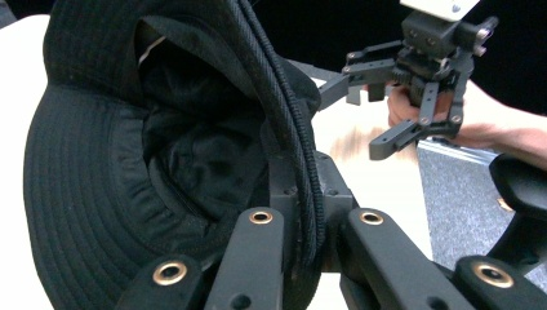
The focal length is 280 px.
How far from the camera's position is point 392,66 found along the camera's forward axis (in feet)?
0.892

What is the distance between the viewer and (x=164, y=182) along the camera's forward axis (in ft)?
0.770

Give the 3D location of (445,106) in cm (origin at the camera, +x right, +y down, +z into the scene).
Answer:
(14.9, -4.1, 23.8)

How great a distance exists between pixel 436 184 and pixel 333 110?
106.9cm

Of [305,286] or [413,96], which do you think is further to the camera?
[413,96]

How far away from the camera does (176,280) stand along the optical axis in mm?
53

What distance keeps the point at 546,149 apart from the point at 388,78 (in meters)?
0.192

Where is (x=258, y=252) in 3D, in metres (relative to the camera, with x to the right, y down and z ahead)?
(-0.003, 0.021, 0.059)

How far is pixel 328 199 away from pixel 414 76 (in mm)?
223

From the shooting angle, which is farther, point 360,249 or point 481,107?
point 481,107

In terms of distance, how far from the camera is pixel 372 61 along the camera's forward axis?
289 mm

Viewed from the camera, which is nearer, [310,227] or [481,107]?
[310,227]

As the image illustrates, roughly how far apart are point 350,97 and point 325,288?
0.262m

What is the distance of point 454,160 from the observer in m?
1.331

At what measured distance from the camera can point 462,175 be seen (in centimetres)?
127.4

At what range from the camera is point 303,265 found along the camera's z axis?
0.080 metres

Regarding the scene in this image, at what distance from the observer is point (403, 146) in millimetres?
227

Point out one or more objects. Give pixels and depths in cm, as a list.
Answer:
- corded brim [308,194]: 7.8 cm
